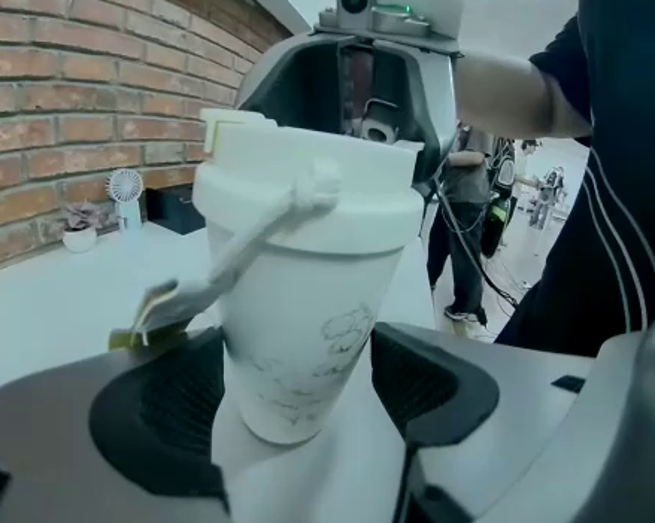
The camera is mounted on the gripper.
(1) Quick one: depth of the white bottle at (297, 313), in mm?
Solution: 60 millimeters.
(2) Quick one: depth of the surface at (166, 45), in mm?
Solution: 275 millimeters.
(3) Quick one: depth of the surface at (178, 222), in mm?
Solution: 387 millimeters.
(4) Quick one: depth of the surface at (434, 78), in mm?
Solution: 83 millimeters.
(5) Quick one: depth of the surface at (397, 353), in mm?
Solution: 80 millimeters.
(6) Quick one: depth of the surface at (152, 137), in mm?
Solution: 359 millimeters.
